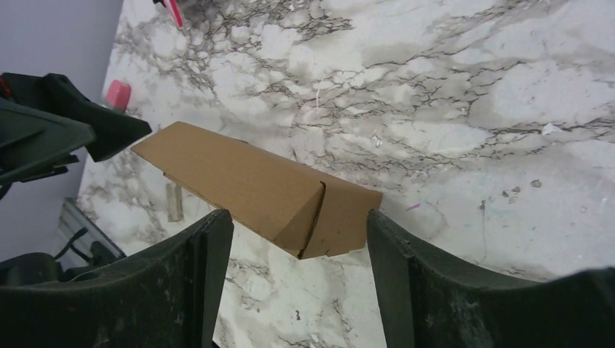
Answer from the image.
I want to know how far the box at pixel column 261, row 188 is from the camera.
8.0 in
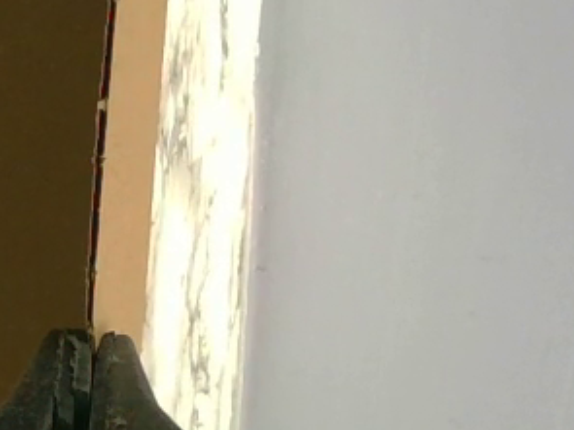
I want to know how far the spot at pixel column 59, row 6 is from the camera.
7.0 in
